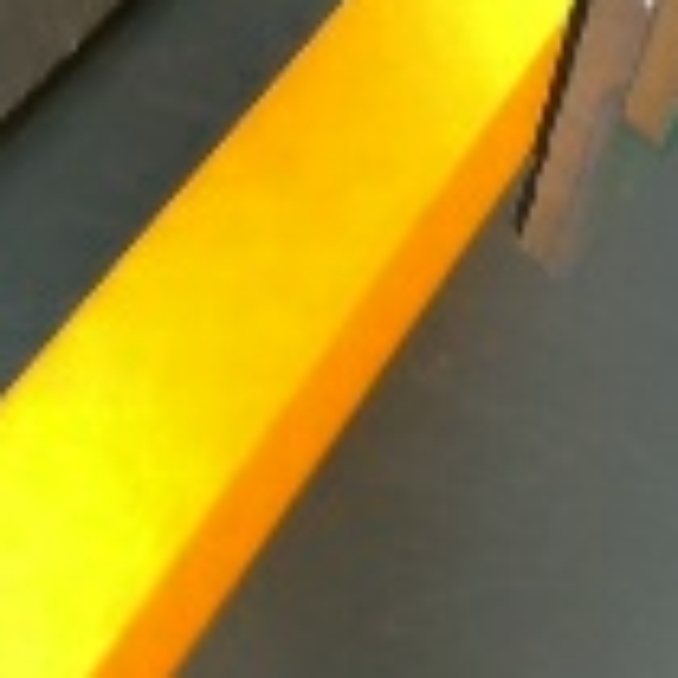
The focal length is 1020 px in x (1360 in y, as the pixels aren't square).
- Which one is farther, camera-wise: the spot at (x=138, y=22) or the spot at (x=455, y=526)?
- The spot at (x=138, y=22) is more distant.
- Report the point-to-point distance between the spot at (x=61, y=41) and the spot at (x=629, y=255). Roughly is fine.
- I'd say 14cm.
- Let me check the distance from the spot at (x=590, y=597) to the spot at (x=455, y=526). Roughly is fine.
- Around 3cm.
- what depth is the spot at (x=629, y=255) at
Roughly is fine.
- The depth is 24cm.
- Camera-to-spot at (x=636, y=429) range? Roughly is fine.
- 22cm or so.
